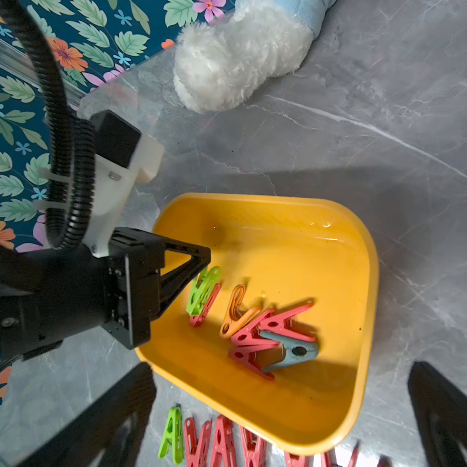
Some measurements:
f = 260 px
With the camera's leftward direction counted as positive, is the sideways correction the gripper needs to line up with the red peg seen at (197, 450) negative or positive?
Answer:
positive
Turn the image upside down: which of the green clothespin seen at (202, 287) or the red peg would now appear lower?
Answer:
the green clothespin
